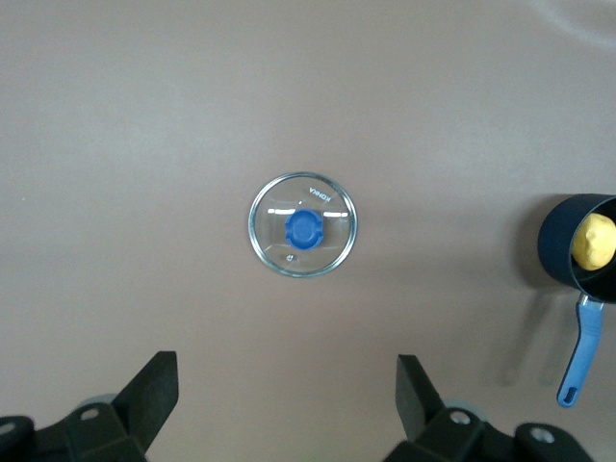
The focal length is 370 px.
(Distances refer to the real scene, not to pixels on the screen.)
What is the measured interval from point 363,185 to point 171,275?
0.344 m

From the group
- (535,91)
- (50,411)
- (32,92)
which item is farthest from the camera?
(50,411)

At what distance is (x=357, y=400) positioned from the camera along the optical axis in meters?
0.662

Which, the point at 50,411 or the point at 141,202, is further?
the point at 50,411

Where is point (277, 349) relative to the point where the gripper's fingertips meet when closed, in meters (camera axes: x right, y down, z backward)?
(-0.047, 0.134, -0.474)

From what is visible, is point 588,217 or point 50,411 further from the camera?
point 50,411

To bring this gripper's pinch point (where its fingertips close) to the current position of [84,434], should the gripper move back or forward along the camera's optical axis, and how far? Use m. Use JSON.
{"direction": "back", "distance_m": 0.069}

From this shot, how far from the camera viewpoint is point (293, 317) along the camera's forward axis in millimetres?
631

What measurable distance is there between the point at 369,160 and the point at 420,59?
17.3 cm

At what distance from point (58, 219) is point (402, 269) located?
56.1 centimetres

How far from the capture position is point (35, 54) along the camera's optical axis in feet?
1.785

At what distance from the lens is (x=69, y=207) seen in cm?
58.1

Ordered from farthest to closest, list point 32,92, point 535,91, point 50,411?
point 50,411, point 535,91, point 32,92

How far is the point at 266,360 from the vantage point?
2.102ft

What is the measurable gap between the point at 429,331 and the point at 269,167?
390 millimetres

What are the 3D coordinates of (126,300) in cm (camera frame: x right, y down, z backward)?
(-30.3, 10.8, -61.1)

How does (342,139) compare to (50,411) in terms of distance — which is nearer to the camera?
(342,139)

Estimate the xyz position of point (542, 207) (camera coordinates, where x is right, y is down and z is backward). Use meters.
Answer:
(0.389, -0.047, -0.623)

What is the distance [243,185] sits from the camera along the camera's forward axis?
1.938 ft

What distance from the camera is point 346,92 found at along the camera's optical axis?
0.577 meters

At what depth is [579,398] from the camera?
684 millimetres

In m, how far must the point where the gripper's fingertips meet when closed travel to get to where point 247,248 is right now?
0.455

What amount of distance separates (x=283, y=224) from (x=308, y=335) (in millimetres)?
195

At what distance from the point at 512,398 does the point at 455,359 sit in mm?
139

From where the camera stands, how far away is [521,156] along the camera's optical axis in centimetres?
60.7

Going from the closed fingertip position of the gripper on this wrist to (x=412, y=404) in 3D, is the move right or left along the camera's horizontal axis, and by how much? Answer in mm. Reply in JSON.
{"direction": "right", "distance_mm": 45}

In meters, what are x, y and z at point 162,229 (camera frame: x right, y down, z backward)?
(-0.238, -0.009, -0.595)
